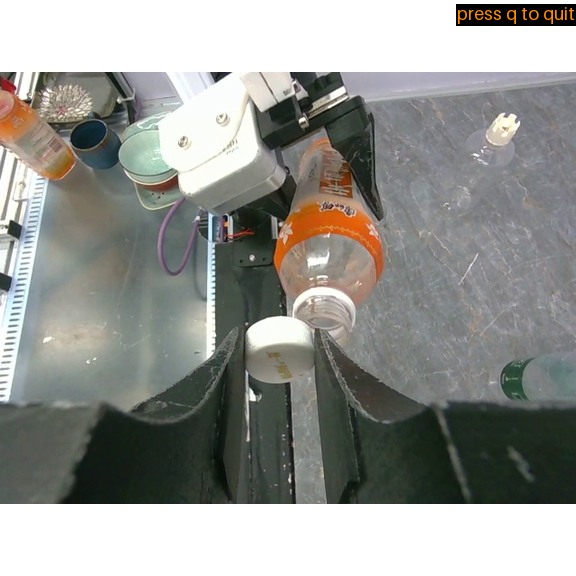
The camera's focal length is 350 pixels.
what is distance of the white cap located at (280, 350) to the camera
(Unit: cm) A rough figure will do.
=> about 13 centimeters
